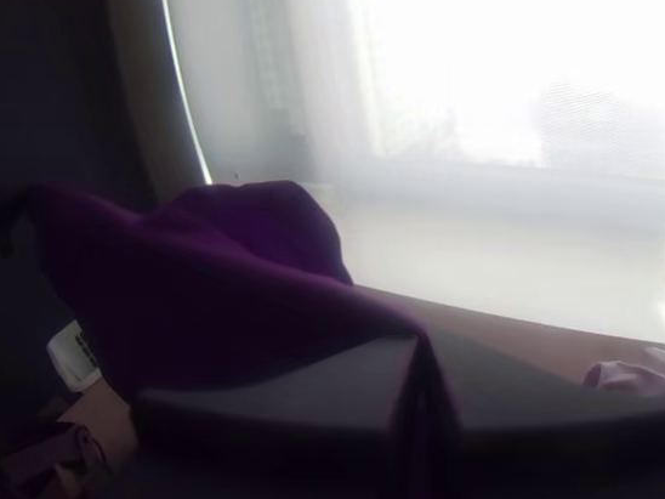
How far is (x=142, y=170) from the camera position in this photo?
1789mm

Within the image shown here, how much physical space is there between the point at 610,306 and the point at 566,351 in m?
0.21

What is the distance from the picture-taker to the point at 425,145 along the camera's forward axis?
81.1 cm

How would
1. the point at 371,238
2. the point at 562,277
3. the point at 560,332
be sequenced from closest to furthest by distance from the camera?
the point at 560,332
the point at 562,277
the point at 371,238

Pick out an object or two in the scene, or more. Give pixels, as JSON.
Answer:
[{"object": "fabric", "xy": [208, 288]}]

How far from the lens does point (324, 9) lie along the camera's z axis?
0.80m

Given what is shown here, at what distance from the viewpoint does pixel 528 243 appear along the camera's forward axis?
76.4 cm

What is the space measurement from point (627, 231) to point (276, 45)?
0.89m

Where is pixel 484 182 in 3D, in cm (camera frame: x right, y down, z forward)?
(29.4, -13.0, 76.6)

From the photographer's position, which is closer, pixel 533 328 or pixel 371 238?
pixel 533 328

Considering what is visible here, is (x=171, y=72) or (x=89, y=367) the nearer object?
(x=89, y=367)

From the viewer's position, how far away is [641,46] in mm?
452

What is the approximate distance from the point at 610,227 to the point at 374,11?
62.5cm

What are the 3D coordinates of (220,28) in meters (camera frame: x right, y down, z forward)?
(-0.350, -0.611, 1.043)

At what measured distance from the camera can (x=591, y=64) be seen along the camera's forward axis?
0.52m

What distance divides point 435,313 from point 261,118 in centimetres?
69.7

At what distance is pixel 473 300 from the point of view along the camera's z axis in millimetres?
914

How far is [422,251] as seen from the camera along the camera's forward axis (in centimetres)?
95.2
